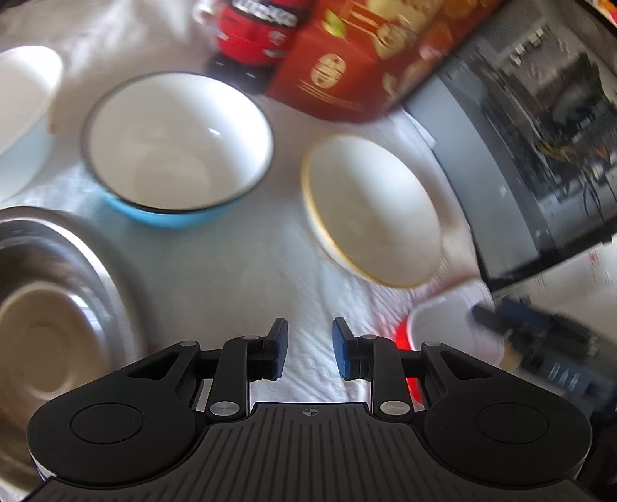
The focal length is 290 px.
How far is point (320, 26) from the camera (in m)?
0.245
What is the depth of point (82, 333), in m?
0.148
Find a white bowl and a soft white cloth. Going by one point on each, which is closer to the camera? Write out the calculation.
White bowl: pixel (373, 218), depth ≈ 31.3 cm
Soft white cloth: pixel (217, 281), depth ≈ 21.9 cm
Depths: 21.9 < 31.3
Closer to the camera: soft white cloth
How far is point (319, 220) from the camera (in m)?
0.206
